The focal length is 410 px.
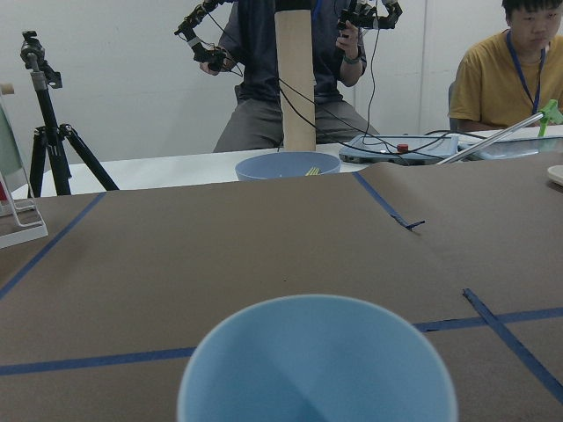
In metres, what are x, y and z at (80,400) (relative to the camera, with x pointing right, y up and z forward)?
(-0.124, -0.115, 0.251)

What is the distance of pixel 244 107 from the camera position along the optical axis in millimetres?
1512

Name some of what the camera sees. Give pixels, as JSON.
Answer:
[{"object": "light blue cup", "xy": [316, 362]}]

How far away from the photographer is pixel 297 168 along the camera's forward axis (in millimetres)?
834

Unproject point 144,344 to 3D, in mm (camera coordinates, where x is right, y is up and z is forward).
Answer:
(-100, -95, 298)

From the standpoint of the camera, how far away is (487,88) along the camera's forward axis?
1.615 m

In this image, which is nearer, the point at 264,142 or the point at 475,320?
the point at 475,320

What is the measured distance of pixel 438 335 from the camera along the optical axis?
28.6 centimetres

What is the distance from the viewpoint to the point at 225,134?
144.8 cm

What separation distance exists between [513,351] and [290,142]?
3.370 feet

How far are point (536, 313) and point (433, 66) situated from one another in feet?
8.146

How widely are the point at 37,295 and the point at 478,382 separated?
0.361 m

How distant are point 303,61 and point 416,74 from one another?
157.1 cm

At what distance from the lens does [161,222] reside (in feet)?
1.687

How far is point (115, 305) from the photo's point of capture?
1.137ft

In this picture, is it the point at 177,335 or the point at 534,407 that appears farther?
the point at 177,335

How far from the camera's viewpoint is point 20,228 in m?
0.501

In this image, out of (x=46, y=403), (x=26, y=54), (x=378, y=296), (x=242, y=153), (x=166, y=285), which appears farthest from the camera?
(x=242, y=153)
